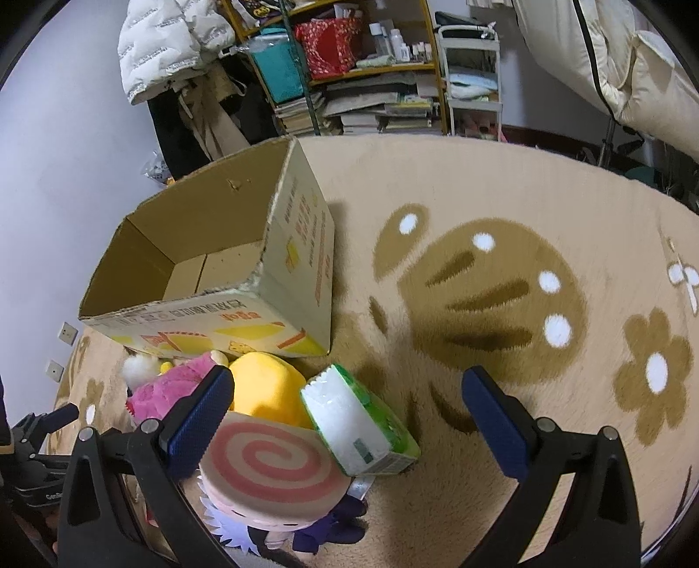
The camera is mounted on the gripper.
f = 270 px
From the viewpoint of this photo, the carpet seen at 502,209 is 235 mm away.
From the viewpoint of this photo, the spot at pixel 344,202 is 300 mm away.
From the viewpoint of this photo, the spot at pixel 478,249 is 218 mm away.
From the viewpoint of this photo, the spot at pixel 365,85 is 813 mm away.
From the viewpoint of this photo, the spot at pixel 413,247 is 238 mm away.
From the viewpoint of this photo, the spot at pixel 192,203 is 237 mm away.
